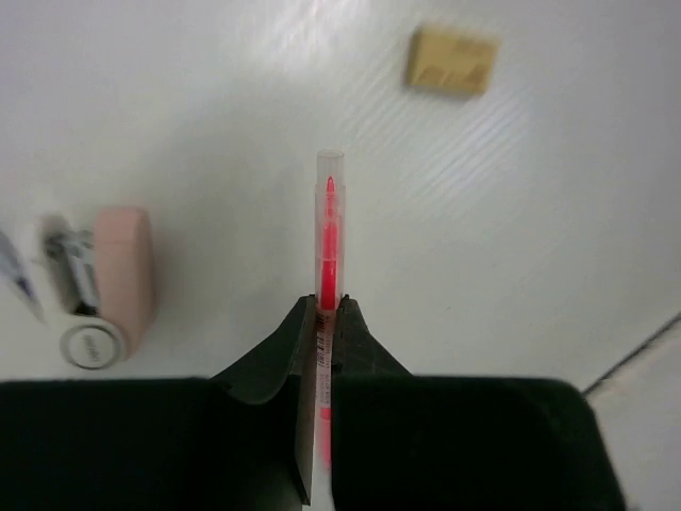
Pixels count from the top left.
Tell me the distance from the camera to the tan block at column 451, row 59. Use centimeters.
16.4cm
The spot at column 531, row 368 vs the spot at column 415, row 37, which is nearer the lens?
the spot at column 415, row 37
When you look at this picture and think about how far things are from the camera, which would you say is nearer, the spot at column 421, row 230 or the spot at column 195, row 64?
the spot at column 195, row 64
distance from the tan block at column 451, row 59 to the spot at column 236, row 98 in centimeters?
8.7cm
How far is the spot at column 531, row 368 located from the spot at column 292, row 177 in centimeters?
17.8cm
At what distance from the camera does the spot at column 292, row 177 appear in centimeters?
18.1cm
What depth would a depth sensor at the camera report for the spot at column 236, row 98 in centimeters?
16.6cm
Are the camera and the spot at column 40, row 217 separated by more than 30cm? Write 1 for yes and 0 for no.
0
